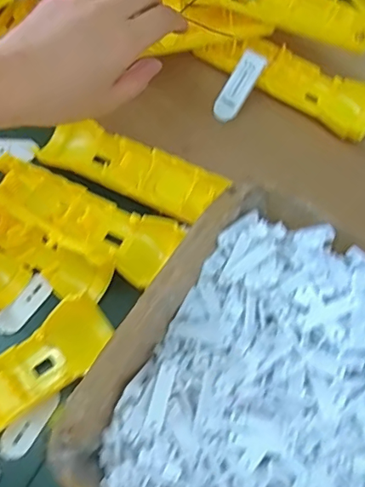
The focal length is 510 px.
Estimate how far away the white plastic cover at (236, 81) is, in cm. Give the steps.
Opposite edges: (258, 54), (218, 121)
Real size ≈ 6.5 cm
Apparent size = √((258 - 218)² + (121 - 54)²) = 78 px
Depth = focal length · real size / apparent size = 510 · 6.5 / 78 = 42.5 cm
